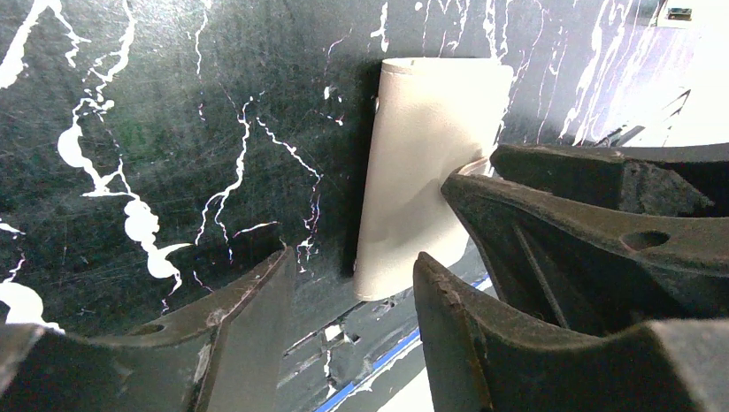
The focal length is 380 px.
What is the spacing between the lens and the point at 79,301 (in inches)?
4.02

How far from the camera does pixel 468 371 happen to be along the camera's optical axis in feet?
0.246

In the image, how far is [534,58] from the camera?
222mm

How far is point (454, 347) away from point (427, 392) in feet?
0.989

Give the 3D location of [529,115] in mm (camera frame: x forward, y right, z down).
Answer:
(249, 107, -59)

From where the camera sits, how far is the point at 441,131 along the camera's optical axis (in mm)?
153

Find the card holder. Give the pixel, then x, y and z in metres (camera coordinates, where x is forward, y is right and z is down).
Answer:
(425, 169), at (0.160, 0.025, -0.015)

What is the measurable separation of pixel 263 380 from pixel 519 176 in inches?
5.22

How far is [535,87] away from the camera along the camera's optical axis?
0.239 meters

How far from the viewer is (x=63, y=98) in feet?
0.269

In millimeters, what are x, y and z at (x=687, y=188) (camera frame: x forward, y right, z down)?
(123, 104, -6)

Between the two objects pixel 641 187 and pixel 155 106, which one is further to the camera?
pixel 641 187

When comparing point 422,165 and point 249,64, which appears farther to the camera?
point 422,165

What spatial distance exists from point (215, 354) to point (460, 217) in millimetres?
115

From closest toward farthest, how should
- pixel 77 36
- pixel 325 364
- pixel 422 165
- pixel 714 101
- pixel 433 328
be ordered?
pixel 77 36 < pixel 433 328 < pixel 422 165 < pixel 325 364 < pixel 714 101

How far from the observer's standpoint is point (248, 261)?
13.8 cm

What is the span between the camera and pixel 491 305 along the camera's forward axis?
89 millimetres

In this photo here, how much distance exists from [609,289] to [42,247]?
15.4 centimetres
